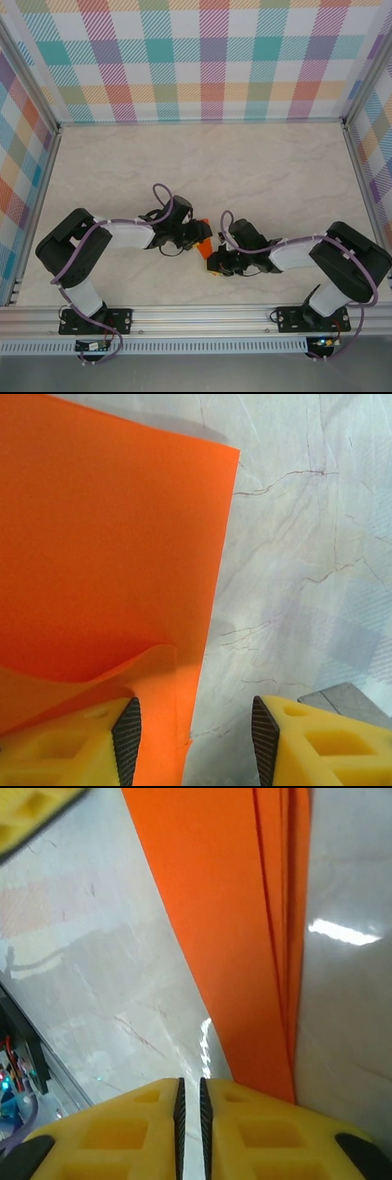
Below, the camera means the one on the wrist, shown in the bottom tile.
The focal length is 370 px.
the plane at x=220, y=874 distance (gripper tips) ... 2.2 in
